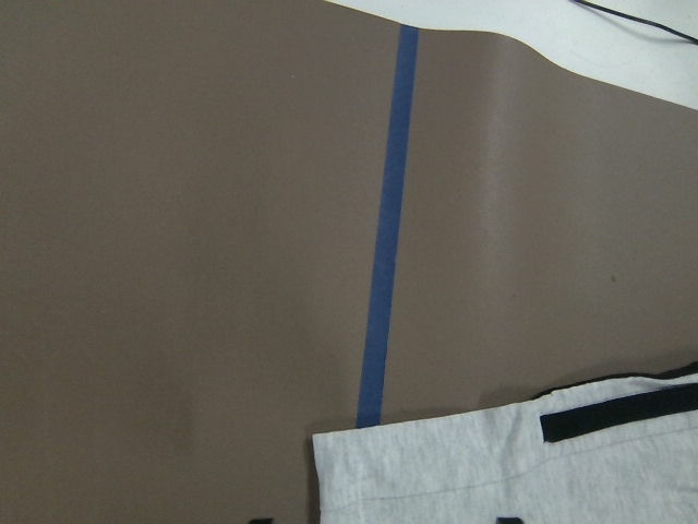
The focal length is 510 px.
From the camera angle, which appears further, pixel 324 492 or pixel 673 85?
pixel 673 85

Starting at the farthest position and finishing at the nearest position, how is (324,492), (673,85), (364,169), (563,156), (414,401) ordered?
(673,85), (563,156), (364,169), (414,401), (324,492)

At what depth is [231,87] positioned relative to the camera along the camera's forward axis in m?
0.230

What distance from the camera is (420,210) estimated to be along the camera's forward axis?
0.239m

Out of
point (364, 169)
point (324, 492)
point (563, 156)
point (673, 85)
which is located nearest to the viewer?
point (324, 492)

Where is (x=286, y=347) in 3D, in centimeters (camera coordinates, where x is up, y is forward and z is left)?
(-3.4, 20.8, 2.6)

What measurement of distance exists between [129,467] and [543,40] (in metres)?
0.433

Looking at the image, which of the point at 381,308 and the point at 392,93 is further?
the point at 392,93

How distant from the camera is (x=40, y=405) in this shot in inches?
7.16

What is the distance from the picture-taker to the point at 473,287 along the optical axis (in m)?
0.236

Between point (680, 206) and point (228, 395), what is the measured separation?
258 millimetres

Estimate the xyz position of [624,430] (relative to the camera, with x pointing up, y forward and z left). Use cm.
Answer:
(-7.7, 23.6, -12.8)

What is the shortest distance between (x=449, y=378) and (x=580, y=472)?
7.3cm

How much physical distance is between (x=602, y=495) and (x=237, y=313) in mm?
180

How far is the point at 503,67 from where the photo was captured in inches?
10.68

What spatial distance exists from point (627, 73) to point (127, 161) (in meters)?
0.426

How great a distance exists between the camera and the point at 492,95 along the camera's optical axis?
0.871ft

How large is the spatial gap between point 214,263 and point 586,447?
184mm

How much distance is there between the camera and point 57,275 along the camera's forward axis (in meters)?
0.194

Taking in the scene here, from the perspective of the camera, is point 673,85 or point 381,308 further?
point 673,85

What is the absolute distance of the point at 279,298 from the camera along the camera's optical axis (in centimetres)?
21.3

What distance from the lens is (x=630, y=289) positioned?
0.258 meters

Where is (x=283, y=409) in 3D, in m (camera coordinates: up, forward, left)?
(-0.058, 0.202, 0.026)
